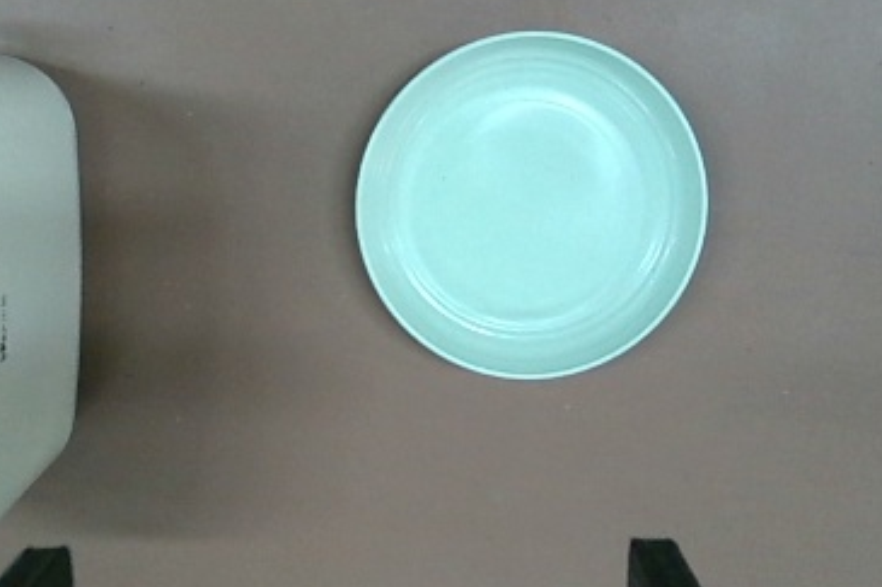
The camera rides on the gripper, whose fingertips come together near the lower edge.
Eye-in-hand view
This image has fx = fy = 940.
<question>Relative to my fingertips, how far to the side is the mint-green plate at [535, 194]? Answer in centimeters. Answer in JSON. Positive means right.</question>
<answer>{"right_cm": 7.9}</answer>
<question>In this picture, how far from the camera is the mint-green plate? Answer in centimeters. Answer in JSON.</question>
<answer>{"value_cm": 54.4}</answer>
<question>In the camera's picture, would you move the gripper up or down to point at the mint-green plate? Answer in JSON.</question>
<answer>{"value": "up"}</answer>
